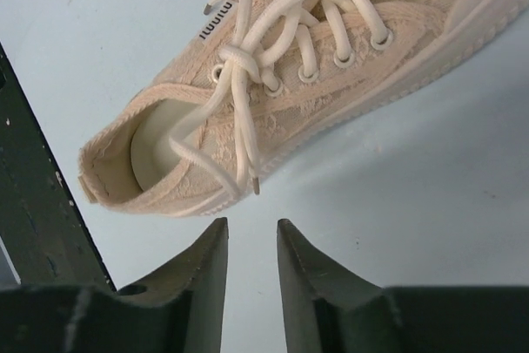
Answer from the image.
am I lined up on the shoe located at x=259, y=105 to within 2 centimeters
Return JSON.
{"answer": false}
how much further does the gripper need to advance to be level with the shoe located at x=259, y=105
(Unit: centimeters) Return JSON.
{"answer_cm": 4.2}
